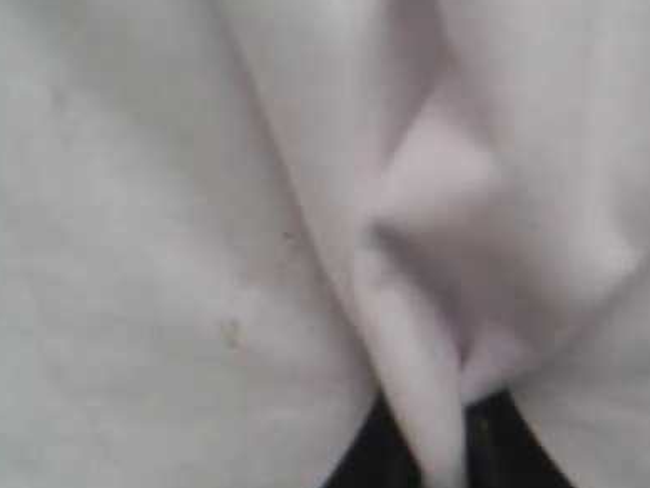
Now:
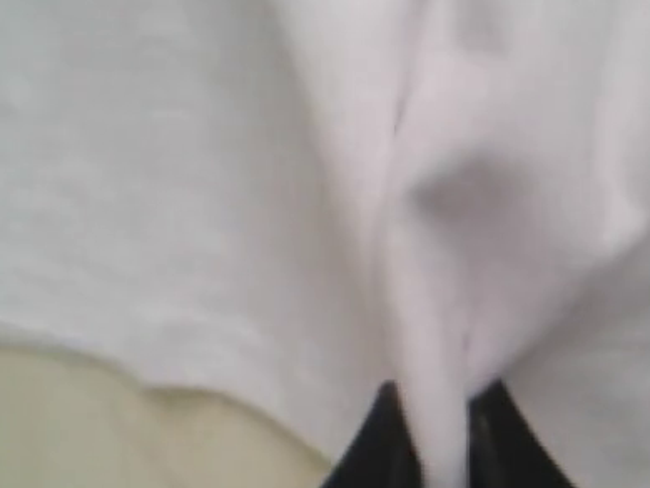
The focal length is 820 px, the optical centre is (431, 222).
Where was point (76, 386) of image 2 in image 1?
out of view
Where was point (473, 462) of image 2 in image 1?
on the gripper
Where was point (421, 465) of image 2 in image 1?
on the gripper
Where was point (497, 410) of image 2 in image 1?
on the gripper
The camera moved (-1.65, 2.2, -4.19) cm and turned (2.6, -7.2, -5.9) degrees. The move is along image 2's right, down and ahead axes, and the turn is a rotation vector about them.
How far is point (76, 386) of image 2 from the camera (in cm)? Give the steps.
Match in image 1: out of view, so can't triangulate
Estimated depth ≈ 19.6 cm
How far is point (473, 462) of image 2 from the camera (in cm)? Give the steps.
Match in image 1: it moves with the camera, so can't triangulate
Estimated depth ≈ 9.1 cm
